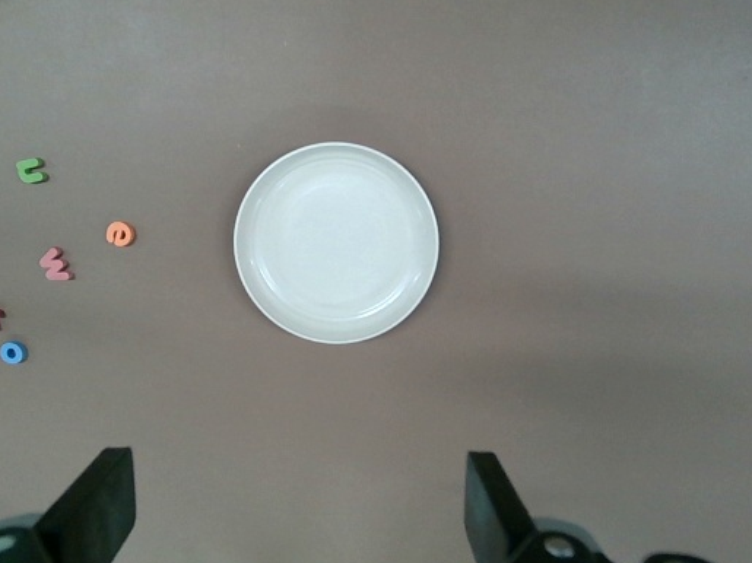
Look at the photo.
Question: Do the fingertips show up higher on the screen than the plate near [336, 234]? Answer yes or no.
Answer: No.

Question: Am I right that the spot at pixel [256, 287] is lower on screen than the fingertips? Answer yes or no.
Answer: No.

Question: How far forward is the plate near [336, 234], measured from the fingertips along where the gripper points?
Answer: Looks like 40.8 centimetres.

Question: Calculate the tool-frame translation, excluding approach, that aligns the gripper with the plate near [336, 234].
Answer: Move the gripper 0.9 centimetres right and 3.8 centimetres up.

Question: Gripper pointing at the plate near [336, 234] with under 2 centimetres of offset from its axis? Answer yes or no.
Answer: no

